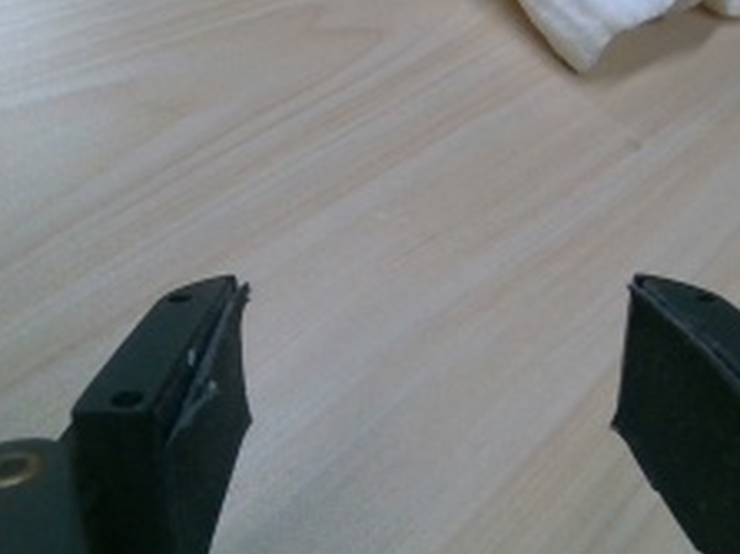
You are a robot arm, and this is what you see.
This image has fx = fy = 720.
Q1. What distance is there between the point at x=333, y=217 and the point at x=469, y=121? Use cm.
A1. approximately 6.5 cm

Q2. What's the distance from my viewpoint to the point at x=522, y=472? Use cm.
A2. approximately 16.5 cm

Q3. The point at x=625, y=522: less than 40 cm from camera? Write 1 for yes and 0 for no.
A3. 1

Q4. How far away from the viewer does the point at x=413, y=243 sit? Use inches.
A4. approximately 7.8 in

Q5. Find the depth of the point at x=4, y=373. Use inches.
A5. approximately 5.9 in

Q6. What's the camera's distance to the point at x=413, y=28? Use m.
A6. approximately 0.255 m

